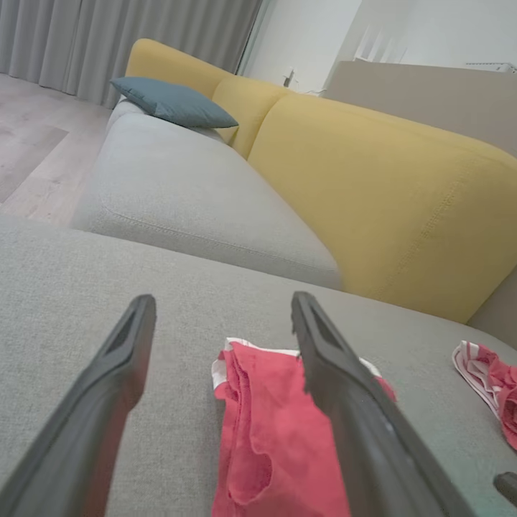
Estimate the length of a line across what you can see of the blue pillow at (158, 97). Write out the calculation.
Real size ≈ 65.6 cm
Edge pixels: (111, 81), (237, 125)
Size in the image = √((237 − 111)² + (125 − 81)²) = 133 px
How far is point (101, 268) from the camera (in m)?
0.358
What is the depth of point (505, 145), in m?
0.858
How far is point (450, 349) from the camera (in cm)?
48.8
